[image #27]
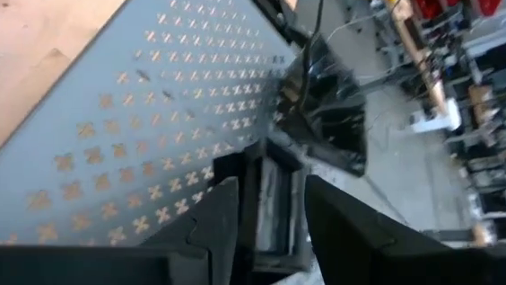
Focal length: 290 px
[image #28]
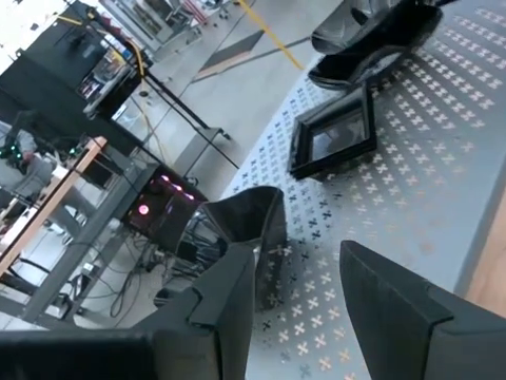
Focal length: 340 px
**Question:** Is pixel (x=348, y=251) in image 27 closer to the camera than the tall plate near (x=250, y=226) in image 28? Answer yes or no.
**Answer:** yes

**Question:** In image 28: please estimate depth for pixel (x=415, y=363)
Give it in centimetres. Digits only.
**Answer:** 6.1

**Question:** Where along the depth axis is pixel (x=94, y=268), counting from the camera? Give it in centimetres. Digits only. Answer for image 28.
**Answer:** 255.2

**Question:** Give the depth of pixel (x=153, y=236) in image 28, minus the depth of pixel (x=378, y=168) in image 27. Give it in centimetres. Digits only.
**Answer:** -65.0

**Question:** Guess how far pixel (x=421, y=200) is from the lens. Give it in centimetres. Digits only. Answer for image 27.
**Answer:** 372.0

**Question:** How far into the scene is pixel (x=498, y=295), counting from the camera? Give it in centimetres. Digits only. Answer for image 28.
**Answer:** 25.9

